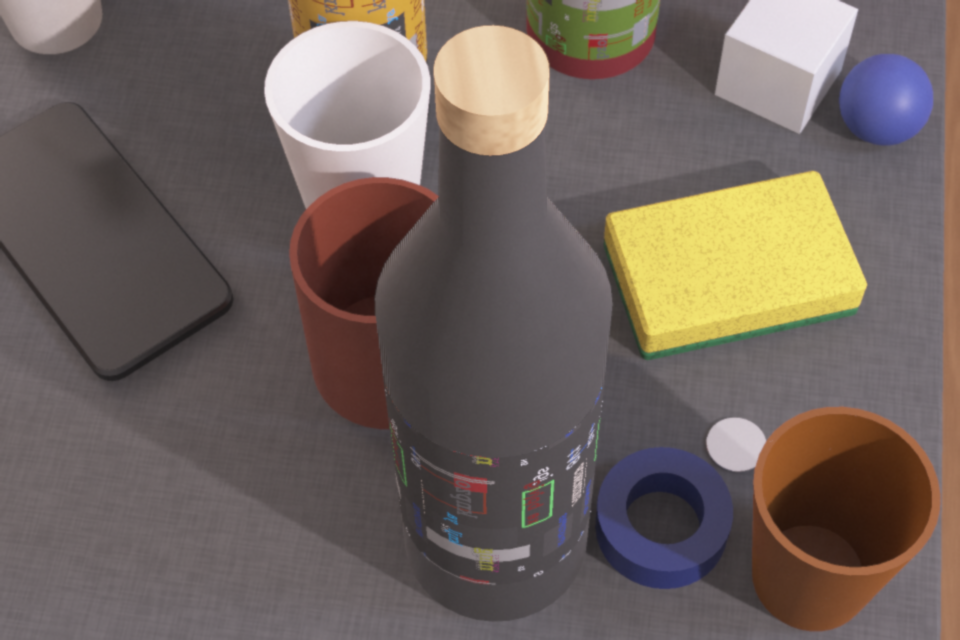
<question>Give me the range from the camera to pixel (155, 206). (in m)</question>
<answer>0.767</answer>
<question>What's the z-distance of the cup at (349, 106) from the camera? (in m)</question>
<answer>0.742</answer>
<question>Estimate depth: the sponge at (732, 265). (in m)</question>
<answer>0.727</answer>
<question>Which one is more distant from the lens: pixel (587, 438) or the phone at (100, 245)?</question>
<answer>phone at (100, 245)</answer>
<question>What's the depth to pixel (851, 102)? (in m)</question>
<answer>0.767</answer>
